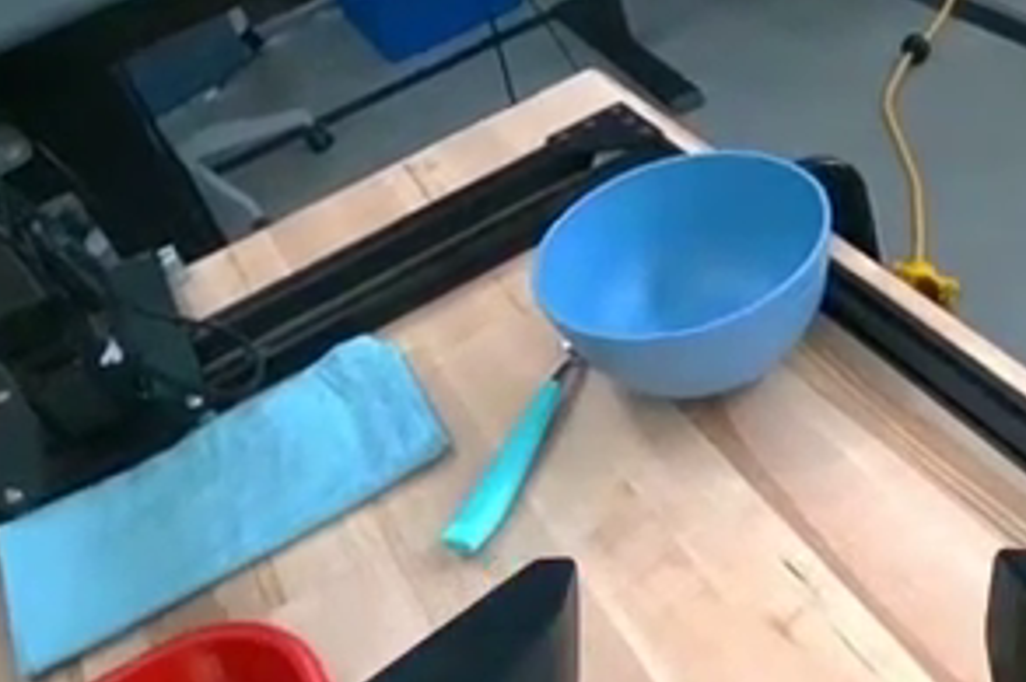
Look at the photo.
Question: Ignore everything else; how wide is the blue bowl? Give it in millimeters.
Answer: 146 mm

